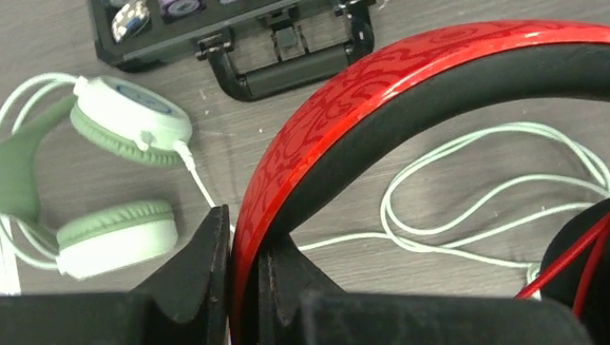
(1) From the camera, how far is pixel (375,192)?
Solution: roughly 40.4 cm
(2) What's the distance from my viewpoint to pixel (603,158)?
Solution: roughly 38.2 cm
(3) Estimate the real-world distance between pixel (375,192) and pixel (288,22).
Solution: roughly 16.2 cm
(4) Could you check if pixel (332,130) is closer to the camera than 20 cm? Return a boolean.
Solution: true
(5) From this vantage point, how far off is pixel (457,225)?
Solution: roughly 39.4 cm
